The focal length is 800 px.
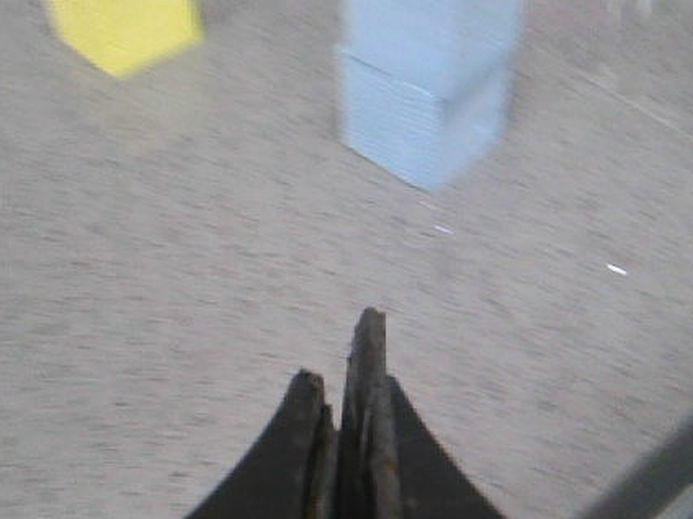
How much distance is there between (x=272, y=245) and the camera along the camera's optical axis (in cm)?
37.7

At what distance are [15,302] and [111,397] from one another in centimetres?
7.2

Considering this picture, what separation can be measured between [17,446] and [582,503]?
0.690 feet

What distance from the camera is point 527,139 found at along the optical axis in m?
0.43

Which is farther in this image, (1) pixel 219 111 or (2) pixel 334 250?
(1) pixel 219 111

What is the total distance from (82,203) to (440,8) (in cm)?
19.8

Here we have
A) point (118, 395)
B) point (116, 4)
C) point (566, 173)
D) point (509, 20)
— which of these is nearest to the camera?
point (118, 395)

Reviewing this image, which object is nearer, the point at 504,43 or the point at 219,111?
the point at 504,43

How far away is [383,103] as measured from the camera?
38.5cm

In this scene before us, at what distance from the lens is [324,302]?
0.35 meters

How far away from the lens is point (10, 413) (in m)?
0.32

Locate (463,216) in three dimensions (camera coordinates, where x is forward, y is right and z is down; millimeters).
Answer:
(389, 57, -21)

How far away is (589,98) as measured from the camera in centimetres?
45.6

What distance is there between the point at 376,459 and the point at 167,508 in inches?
8.65

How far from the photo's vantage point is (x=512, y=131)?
1.428ft

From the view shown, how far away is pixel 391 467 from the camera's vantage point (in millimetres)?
86

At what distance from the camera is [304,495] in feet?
0.27

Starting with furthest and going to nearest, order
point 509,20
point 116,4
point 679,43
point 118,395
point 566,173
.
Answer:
point 679,43 → point 116,4 → point 566,173 → point 509,20 → point 118,395

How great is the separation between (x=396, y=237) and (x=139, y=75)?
0.20 metres

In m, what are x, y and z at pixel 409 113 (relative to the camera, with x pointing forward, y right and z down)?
(0.376, 0.030, -0.069)

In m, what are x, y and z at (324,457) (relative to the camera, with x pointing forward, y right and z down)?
(0.101, -0.003, 0.025)

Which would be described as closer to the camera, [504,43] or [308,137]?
[504,43]

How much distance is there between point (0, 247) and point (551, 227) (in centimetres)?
26.1
